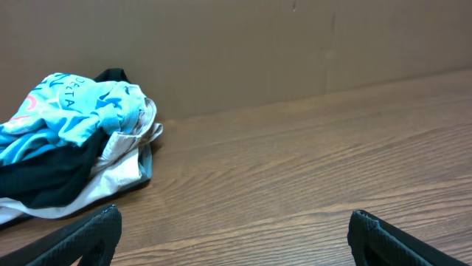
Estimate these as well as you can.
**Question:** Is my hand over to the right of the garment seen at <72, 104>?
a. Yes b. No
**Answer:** a

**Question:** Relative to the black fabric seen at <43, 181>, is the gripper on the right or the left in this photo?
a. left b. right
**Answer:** b

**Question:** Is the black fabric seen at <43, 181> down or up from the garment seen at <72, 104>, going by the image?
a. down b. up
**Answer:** a

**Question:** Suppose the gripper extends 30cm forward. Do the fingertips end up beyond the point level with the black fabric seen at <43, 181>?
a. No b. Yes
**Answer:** b

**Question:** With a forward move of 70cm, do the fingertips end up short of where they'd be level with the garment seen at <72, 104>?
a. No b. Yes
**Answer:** a

